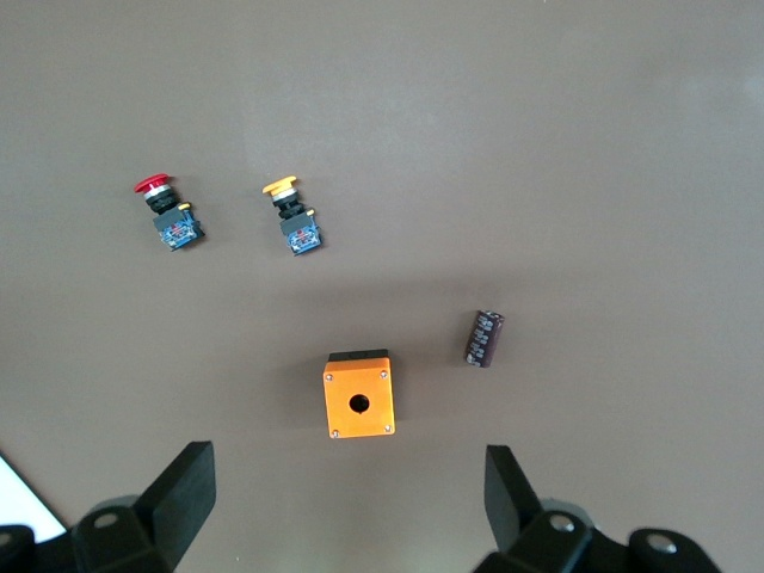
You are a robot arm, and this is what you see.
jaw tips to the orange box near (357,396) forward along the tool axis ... 13.2 in
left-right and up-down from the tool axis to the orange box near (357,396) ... left: 0.6 in, then down: 3.9 in
